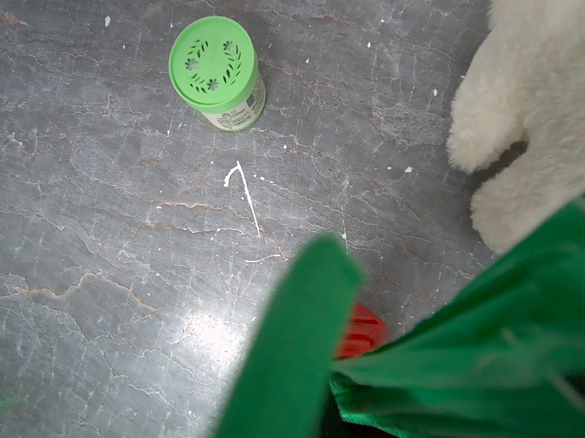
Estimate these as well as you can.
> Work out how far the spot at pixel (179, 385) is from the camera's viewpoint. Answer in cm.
23.8 centimetres.
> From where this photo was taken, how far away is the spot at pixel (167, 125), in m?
0.255 metres.
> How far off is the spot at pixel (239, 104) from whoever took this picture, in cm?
20.6 centimetres.
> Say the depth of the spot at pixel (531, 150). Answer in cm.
16.3 centimetres.
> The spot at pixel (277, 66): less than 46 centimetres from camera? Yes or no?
Yes.
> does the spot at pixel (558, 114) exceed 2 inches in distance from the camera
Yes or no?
Yes.
